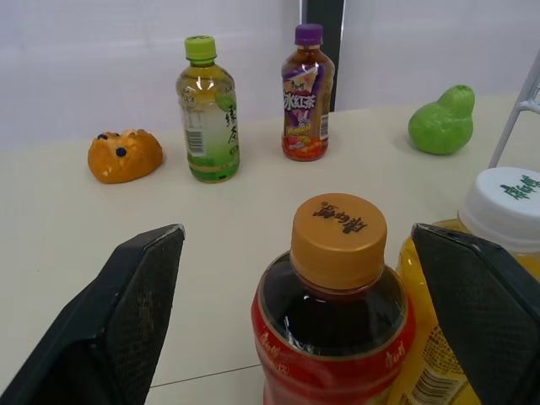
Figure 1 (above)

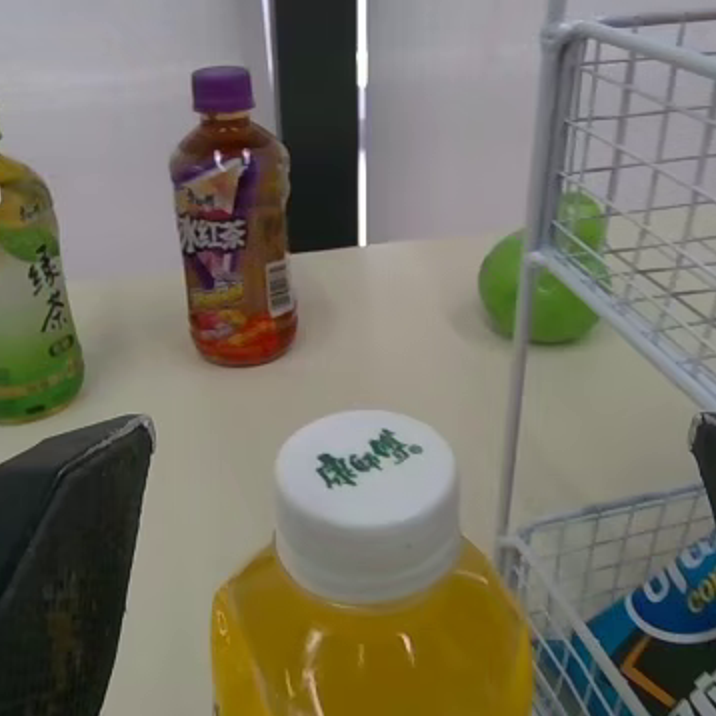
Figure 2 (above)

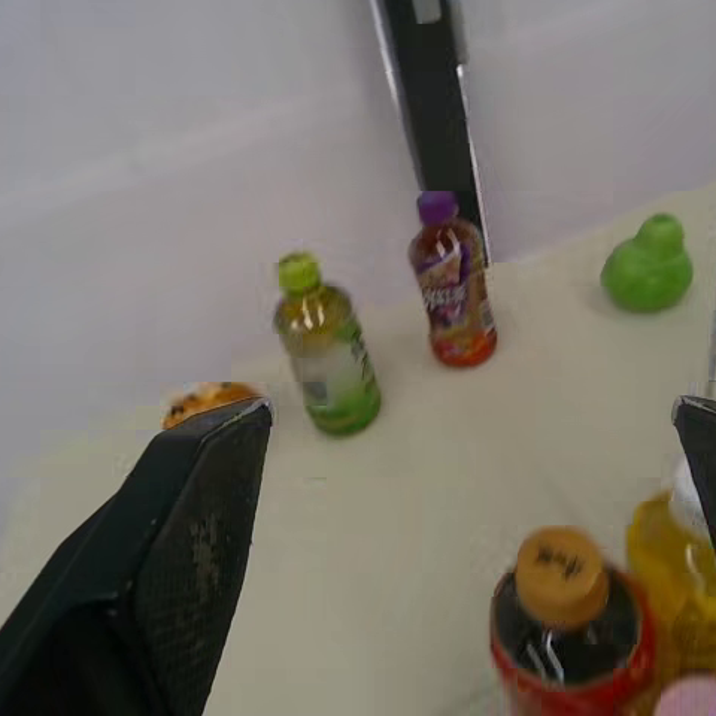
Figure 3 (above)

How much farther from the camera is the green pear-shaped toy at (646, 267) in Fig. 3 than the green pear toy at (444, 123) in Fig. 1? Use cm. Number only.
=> 10
